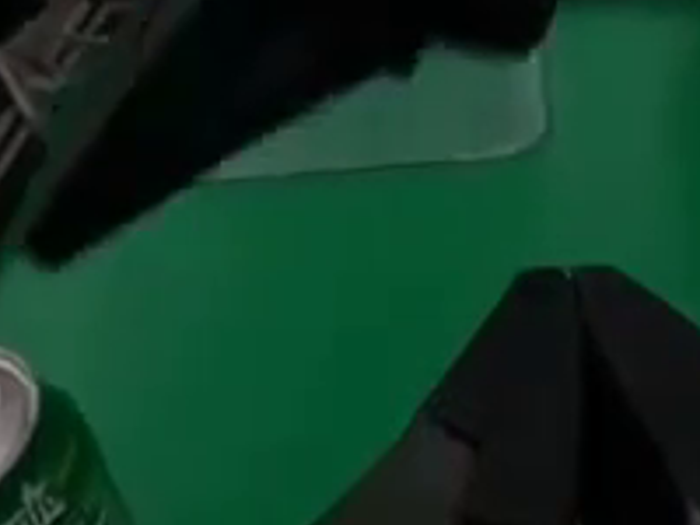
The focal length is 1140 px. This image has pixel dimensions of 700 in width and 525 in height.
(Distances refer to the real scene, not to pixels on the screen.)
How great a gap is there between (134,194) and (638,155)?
31.8 centimetres

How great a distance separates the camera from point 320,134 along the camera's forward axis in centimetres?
53.3

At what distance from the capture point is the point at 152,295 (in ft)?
1.56

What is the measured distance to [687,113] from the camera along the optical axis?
0.50 meters

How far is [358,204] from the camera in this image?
19.46 inches

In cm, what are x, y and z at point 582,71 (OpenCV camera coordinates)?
(11.4, -9.3, 54.0)

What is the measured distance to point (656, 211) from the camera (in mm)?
452

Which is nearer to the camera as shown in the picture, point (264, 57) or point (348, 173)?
point (264, 57)

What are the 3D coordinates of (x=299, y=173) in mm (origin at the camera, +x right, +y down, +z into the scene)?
(-22, -41, 519)

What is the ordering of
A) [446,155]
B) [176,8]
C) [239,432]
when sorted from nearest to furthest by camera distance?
[176,8] → [239,432] → [446,155]

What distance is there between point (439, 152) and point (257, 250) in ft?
0.30

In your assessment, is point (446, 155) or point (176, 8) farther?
point (446, 155)

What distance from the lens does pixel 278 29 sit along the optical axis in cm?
21.7

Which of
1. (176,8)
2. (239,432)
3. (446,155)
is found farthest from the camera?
(446,155)

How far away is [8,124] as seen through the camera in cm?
56.8

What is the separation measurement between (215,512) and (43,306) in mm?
143

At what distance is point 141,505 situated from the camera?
0.39 meters

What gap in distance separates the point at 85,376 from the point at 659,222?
0.23 metres

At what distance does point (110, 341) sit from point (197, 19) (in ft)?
0.90

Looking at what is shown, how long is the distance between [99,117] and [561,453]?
0.15 metres

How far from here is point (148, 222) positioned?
0.52m

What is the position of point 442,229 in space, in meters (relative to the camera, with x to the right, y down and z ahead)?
(0.039, -0.014, 0.471)
